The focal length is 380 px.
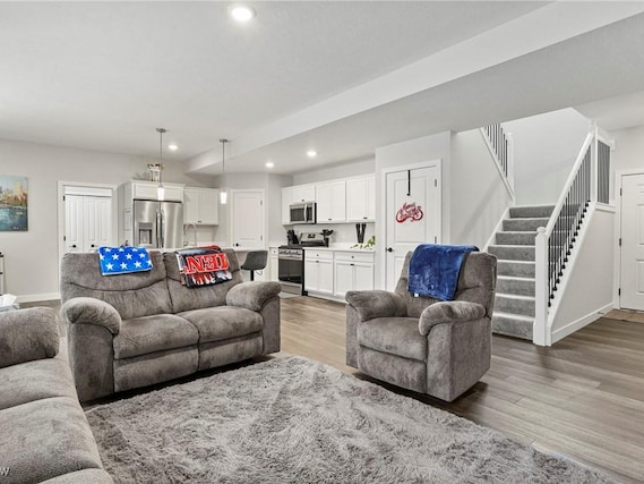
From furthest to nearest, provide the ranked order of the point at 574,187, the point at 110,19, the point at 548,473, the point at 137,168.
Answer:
the point at 137,168 > the point at 574,187 > the point at 110,19 > the point at 548,473

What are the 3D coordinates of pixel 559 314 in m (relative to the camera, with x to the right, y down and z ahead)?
(2.48, 0.76, 4.10)

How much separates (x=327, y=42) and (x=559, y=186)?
16.8 ft

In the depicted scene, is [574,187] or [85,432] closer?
[85,432]

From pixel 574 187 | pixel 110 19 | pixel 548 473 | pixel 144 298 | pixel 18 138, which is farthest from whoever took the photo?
pixel 18 138

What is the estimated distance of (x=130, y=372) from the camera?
2548mm

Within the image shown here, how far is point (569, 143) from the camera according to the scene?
6.34 m

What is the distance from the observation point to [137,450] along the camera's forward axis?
1898 mm

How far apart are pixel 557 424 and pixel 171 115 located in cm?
485

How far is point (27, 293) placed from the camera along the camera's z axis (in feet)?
19.5

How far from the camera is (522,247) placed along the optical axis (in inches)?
201

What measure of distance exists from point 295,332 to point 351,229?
315cm

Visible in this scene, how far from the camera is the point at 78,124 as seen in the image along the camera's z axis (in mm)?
5022

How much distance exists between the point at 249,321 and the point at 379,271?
9.19 feet

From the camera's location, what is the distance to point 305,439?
2.02 m

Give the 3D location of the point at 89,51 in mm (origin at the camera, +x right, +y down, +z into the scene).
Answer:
(-1903, -1559, 3072)

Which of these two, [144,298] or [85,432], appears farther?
[144,298]

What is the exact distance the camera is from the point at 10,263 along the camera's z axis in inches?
228

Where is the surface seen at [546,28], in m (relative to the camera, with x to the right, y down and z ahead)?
(1.51, -1.44, 2.64)

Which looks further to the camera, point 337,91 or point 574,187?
point 574,187

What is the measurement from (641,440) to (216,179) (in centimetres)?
754

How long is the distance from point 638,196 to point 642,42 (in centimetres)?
381

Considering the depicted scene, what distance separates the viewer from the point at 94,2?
8.04ft
